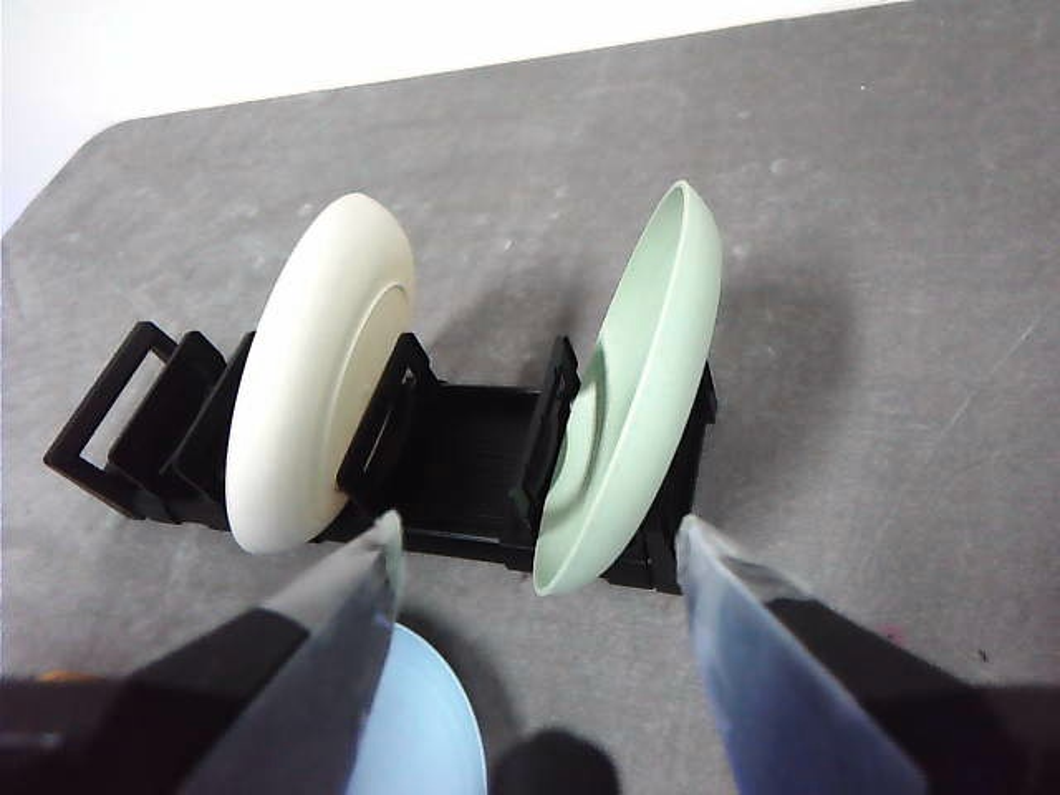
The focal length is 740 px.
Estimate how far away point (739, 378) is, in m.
0.446
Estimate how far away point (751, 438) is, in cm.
42.0
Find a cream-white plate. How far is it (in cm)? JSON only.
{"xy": [317, 390], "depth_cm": 32.9}
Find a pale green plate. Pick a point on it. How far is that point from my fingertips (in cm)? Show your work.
Where the fingertips would meet: pixel (542, 539), depth ≈ 13.4 cm
Pale green plate: pixel (638, 390), depth ≈ 25.4 cm
Ahead = object depth − fingertip depth = 25.4 − 13.4 = 12.0 cm
Right of the fingertips ≈ 3.3 cm
Down from the fingertips ≈ -2.8 cm
Total distance = √(ahead² + right² + down²) = √(12.0² + 3.3² + (-2.8)²) = 12.8 cm
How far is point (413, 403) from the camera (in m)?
0.476
